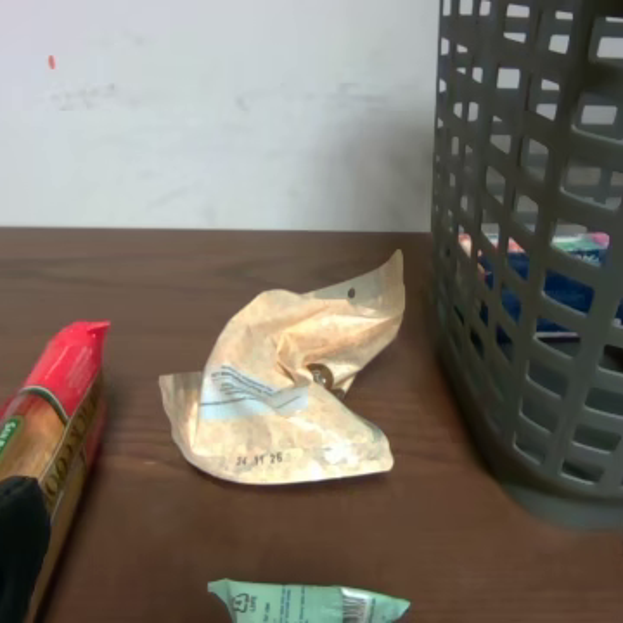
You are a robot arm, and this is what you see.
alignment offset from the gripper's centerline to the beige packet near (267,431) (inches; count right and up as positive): (-0.9, -4.6)
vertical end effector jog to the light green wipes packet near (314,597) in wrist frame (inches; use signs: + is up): -5.2
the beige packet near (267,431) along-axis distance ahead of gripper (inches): 6.7
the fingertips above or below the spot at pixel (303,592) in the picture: above
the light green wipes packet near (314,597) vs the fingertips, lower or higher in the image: lower
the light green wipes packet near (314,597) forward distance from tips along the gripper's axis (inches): 3.2
